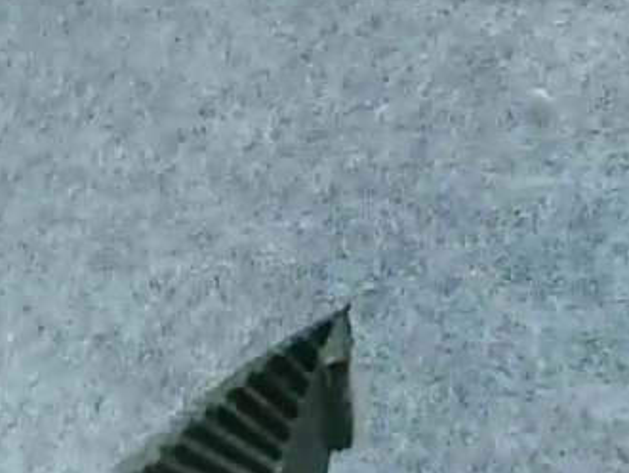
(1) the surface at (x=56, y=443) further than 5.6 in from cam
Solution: yes
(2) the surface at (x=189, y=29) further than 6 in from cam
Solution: yes
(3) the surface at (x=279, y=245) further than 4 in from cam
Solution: yes
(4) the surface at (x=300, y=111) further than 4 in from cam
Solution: yes
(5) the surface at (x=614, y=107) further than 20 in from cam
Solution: no
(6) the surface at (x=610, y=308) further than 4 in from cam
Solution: yes
